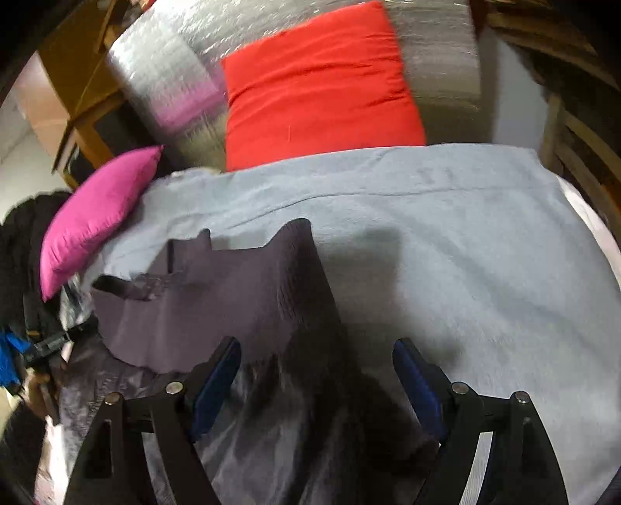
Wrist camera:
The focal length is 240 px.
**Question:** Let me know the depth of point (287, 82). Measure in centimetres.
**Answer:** 34.2 centimetres

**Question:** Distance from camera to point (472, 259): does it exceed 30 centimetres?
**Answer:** no

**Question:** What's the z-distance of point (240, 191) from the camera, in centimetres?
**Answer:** 34.6 centimetres

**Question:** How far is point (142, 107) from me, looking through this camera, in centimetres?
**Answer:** 49.8 centimetres

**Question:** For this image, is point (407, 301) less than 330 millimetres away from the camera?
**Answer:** yes

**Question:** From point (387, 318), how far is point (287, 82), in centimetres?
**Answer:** 44.3 centimetres

